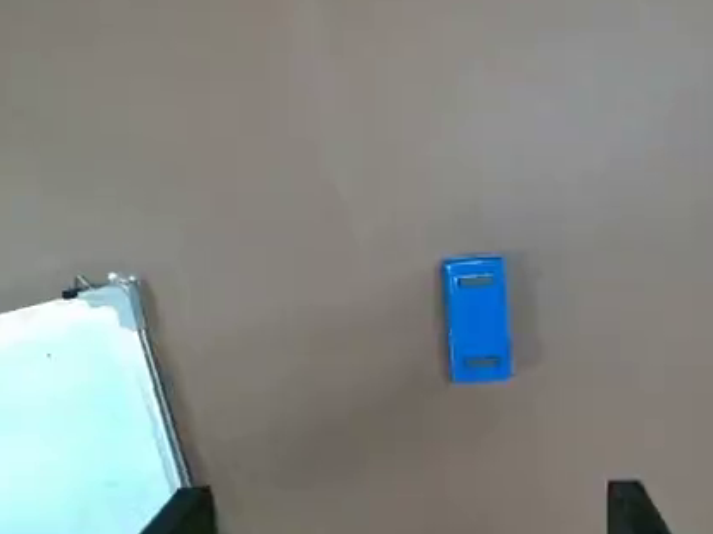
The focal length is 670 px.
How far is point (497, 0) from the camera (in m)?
0.587
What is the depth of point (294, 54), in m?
0.598
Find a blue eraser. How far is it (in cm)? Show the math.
Location: (476, 303)
Edge pixels: (472, 256), (482, 382)
Span in pixels = √((482 − 472)² + (382 − 256)²) = 126 px
Real span ≈ 11.2 cm
Depth = focal length × real span ÷ span in pixels = 670 × 11.2 ÷ 126 = 59.6 cm
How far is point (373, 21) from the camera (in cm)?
59.3
